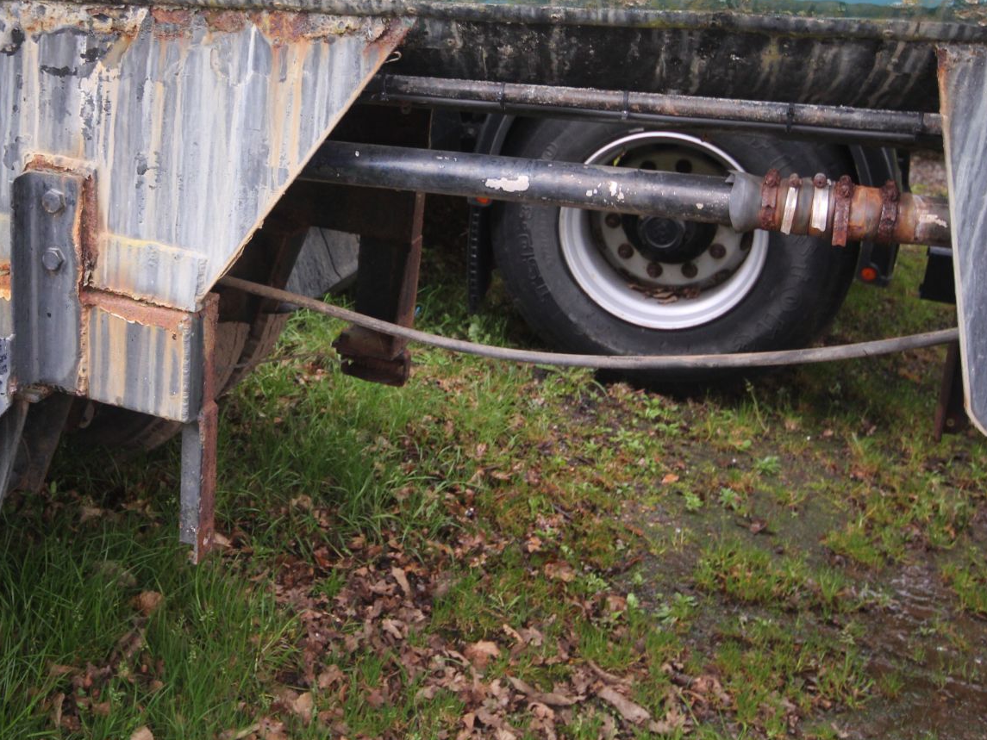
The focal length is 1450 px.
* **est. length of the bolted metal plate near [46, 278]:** 0.3 m
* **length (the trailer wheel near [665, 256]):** 1.0 m
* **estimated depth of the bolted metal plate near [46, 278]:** 2.2 m
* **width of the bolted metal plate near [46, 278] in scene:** 0.1 m
